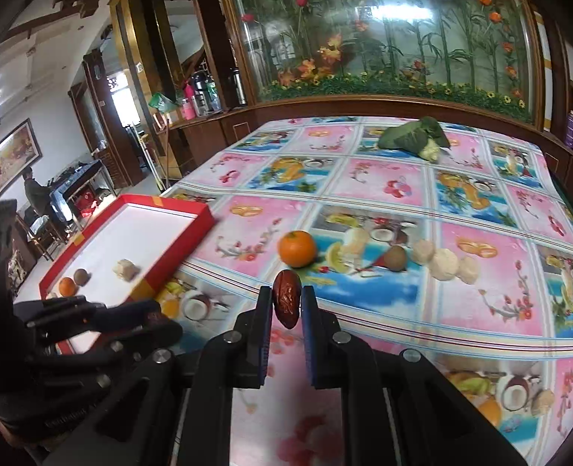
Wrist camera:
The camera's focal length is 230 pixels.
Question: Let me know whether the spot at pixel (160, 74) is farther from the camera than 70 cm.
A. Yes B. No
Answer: A

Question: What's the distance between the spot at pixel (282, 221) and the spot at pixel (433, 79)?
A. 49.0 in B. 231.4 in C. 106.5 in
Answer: A

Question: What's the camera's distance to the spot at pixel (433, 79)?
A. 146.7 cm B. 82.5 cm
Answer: B

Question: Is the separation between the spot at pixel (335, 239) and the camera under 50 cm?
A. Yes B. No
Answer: A

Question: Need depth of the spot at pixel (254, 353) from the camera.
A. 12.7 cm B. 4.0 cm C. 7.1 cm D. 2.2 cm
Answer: C

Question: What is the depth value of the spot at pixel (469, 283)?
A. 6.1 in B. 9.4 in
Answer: A

